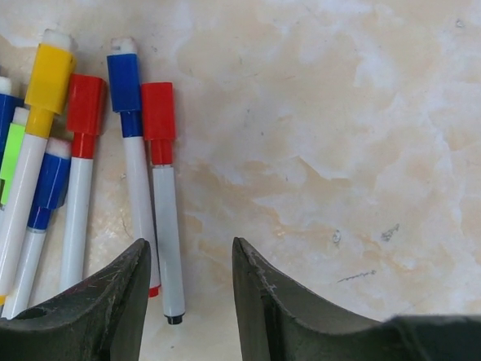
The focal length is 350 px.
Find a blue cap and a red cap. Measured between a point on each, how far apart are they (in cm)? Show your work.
Blue cap: at (50, 191), depth ≈ 14.7 cm
Red cap: at (86, 87), depth ≈ 14.1 cm
Gap across the image ≈ 4.5 cm
Depth gap = 14.7 − 14.1 = 0.6 cm
Straight-line distance = √(gap across the image² + depth gap²) = √(4.5² + 0.6²) = 4.5 cm
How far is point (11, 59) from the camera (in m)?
0.152
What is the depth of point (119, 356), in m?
0.087
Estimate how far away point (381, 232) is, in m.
0.165
